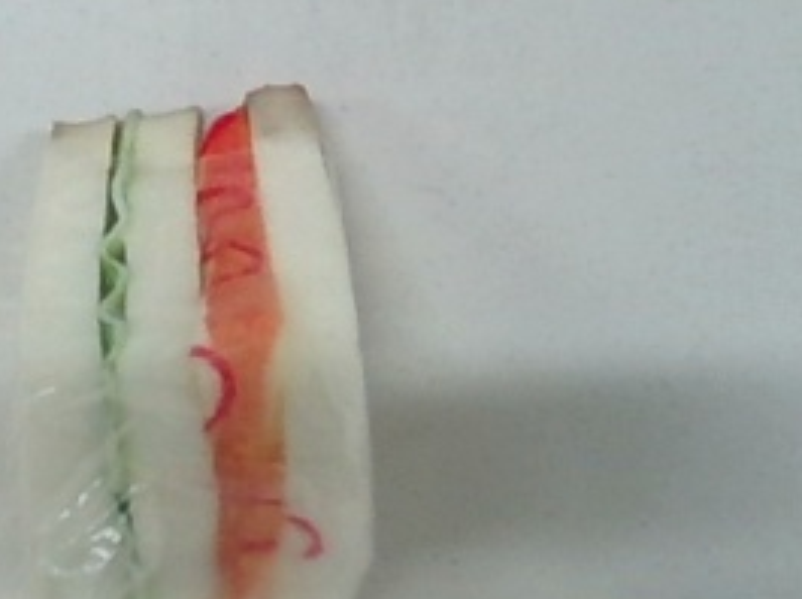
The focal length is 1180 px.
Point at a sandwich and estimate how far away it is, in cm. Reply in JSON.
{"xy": [204, 385], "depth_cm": 15.1}
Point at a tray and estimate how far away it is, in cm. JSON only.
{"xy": [758, 204], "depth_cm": 21.6}
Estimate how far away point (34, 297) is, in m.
0.165
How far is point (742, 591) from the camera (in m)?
0.223
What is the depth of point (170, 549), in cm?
14.6
